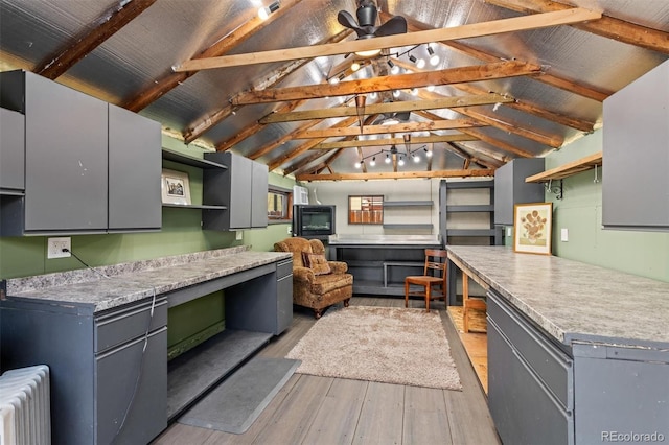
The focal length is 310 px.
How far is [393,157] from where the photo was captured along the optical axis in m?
5.79

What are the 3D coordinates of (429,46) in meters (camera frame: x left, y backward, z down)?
(-0.82, -2.71, -1.53)

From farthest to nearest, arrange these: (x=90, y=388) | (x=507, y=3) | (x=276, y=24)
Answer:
(x=276, y=24)
(x=507, y=3)
(x=90, y=388)

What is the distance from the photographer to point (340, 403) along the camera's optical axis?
91.0 inches

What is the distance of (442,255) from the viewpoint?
200 inches

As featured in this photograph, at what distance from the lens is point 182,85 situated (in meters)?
2.60

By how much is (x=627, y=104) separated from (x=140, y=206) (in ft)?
9.35

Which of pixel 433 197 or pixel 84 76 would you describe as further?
pixel 433 197

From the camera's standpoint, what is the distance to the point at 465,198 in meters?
5.73

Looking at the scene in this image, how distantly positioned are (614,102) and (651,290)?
102 cm

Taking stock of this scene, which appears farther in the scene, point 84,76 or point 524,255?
point 524,255

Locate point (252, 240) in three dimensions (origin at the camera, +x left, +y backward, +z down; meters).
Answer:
(1.15, -4.37, 0.26)

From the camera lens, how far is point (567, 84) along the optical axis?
2396 millimetres

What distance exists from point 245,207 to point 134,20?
6.32ft

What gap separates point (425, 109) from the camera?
3379 millimetres

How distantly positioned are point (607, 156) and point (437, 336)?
2.58m

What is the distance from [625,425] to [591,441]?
119 millimetres

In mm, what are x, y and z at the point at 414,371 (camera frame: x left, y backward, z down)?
(-712, -2773, 1326)

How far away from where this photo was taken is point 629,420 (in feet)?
3.32

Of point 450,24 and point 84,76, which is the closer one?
point 84,76

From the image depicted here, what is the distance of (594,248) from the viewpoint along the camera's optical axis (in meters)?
2.64

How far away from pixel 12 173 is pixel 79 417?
3.89 ft

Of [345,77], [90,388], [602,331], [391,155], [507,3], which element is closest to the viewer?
[602,331]
